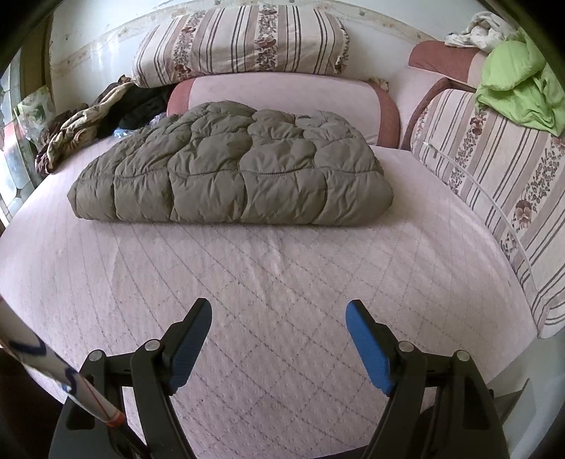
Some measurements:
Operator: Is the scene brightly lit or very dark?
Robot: Brightly lit
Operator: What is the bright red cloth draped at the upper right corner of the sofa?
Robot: The cloth draped at the upper right is light green, not bright red.
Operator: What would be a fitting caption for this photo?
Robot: A robot gripper reaches over a pale sofa bed with a quilted item laid out on it.
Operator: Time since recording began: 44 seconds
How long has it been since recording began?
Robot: It has been 44 seconds since recording began.
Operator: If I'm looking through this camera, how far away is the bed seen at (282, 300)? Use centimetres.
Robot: Roughly 22.4 cm from the viewpoint.
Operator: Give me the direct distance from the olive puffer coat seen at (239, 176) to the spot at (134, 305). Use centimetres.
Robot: It comes to 19.7 cm.
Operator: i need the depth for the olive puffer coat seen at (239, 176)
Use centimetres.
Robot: I'd estimate 25.0 cm.
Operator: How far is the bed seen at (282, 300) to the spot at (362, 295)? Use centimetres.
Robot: I get 9.3 cm.
